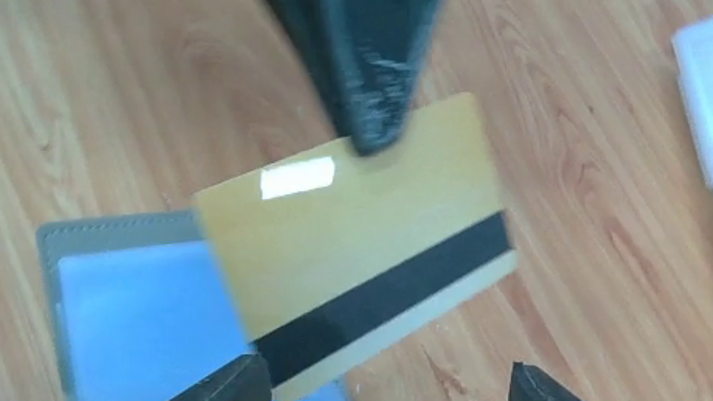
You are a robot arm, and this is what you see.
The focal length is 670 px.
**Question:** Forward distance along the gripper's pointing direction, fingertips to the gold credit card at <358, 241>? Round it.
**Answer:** Around 3 cm forward.

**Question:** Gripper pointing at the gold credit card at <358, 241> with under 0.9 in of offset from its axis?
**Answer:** yes

